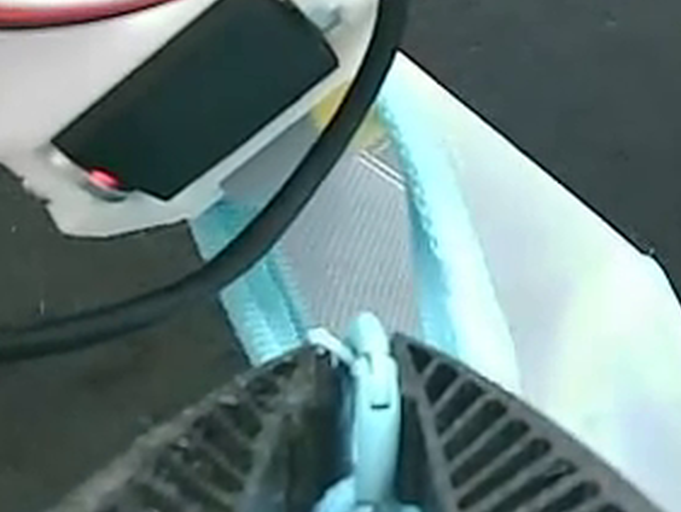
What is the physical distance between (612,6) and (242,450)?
1.161ft

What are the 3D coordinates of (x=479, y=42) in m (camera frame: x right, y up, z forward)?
(0.050, 0.078, 0.392)

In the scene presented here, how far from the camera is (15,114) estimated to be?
0.391 ft

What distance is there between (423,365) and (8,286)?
194 mm

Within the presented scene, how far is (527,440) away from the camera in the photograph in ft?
0.356

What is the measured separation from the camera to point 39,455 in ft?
0.910

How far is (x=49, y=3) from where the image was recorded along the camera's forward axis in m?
0.112

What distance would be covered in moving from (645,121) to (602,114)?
0.058 feet

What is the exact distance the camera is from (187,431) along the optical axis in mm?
113

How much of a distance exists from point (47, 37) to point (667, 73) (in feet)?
1.106

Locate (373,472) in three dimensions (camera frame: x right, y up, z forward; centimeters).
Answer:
(0.4, -2.5, 12.7)

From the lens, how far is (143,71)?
0.120m

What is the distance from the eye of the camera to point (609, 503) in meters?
0.100

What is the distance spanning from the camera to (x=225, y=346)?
0.999ft

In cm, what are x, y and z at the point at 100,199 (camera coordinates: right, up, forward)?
(-2.9, 0.7, 13.5)

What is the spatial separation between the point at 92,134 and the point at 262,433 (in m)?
0.039

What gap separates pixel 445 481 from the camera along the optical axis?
0.105 metres
